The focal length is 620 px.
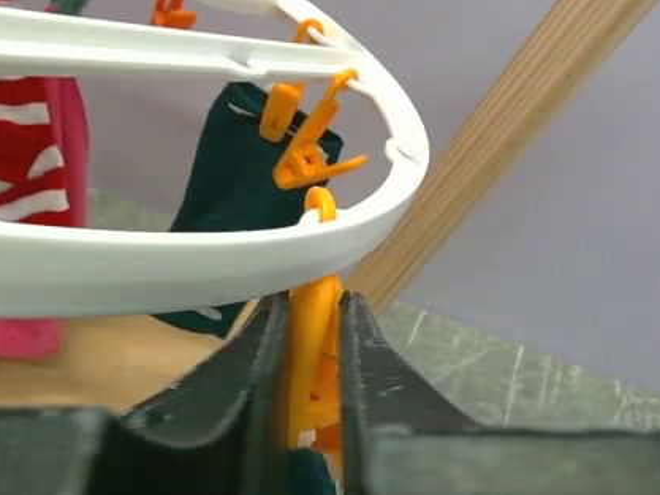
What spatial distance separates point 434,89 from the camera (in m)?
0.57

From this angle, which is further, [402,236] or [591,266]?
[591,266]

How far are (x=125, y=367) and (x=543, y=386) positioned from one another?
1.731ft

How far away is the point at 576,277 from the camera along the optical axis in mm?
736

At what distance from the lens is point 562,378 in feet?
2.75

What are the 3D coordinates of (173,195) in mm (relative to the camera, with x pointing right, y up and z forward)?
(-184, 62, 733)

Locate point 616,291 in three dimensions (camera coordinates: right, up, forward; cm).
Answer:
(35.0, -5.4, 74.6)

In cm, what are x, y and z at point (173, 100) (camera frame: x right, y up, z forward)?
(-16.1, 15.1, 63.6)

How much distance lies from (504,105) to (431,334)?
0.44 meters

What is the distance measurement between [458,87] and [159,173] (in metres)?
0.35

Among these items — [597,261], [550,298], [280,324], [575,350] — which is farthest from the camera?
[575,350]

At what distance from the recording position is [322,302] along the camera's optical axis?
0.14m

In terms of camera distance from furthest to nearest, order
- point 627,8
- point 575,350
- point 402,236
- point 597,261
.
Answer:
point 575,350 > point 597,261 > point 402,236 > point 627,8

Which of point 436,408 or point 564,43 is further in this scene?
point 564,43

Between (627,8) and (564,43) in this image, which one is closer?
(627,8)

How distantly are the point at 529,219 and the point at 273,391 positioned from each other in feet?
2.05

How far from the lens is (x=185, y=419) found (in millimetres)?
75

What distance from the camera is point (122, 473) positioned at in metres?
0.04

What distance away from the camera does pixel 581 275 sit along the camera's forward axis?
0.73m

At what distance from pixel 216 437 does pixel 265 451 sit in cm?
2.7

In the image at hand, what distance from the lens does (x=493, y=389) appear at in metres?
0.78

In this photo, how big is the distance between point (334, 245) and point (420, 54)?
1.461ft

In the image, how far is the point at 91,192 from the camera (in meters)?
0.72
